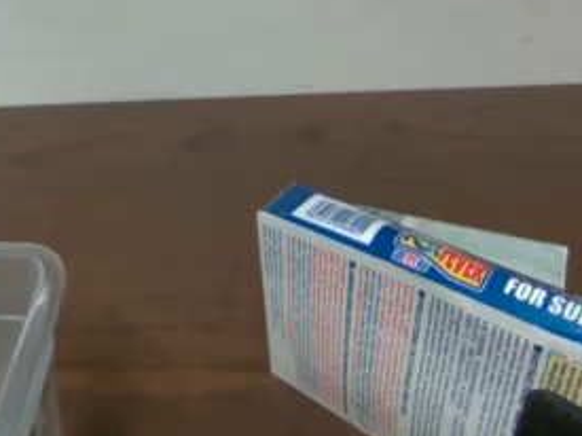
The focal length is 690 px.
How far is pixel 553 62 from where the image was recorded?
64.1 centimetres

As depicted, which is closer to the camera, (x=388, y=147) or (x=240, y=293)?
(x=240, y=293)

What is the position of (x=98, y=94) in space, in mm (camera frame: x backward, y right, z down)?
(-586, -170, -109)

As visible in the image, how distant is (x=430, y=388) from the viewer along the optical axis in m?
0.264

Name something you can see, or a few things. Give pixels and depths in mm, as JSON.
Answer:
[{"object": "blue box", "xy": [456, 352], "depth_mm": 246}]

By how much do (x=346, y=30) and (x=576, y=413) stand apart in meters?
0.518

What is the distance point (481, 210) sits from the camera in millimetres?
464

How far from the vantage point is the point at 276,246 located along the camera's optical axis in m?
0.278

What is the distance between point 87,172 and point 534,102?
378mm

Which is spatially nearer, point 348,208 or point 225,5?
point 348,208

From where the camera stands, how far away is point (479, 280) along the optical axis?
235 millimetres

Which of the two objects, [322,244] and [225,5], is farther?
[225,5]

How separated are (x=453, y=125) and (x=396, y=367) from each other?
336 mm

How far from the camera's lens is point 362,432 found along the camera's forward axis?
1.006 ft

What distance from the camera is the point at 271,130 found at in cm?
55.0

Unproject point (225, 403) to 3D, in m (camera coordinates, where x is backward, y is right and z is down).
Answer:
(-0.313, -0.031, 0.084)

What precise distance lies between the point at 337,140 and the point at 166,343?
250mm

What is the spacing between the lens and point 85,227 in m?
0.421
